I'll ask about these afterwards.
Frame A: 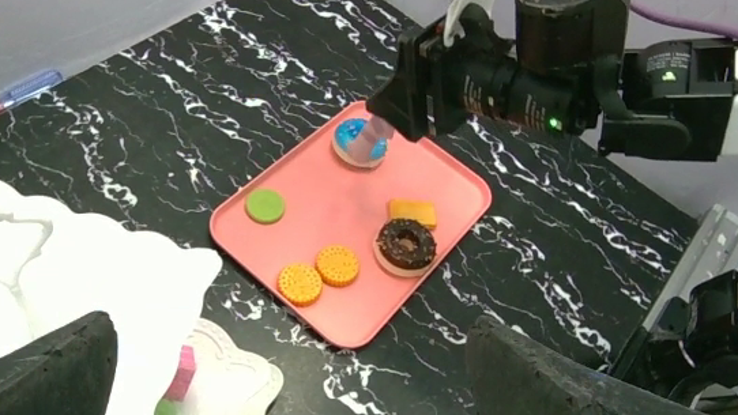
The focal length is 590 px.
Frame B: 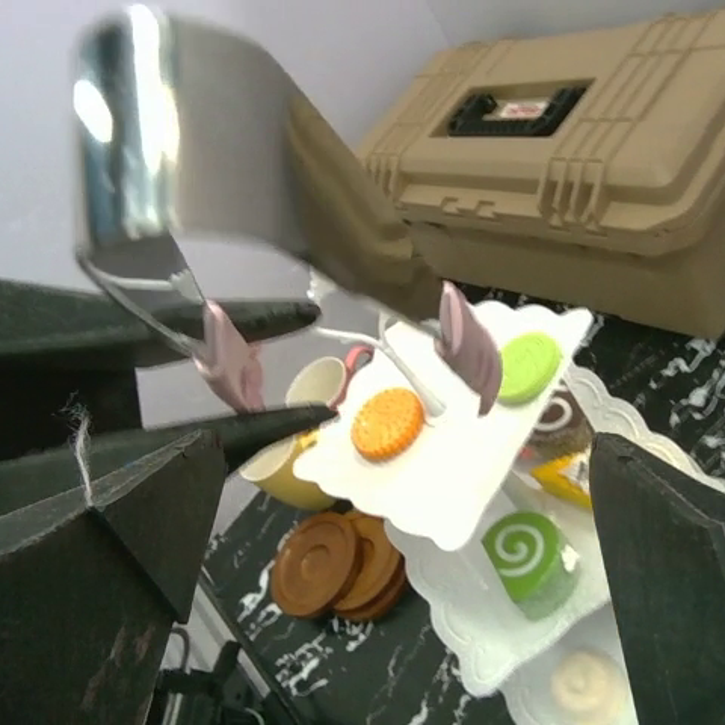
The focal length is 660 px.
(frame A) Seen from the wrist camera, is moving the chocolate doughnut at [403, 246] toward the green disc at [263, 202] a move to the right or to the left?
left

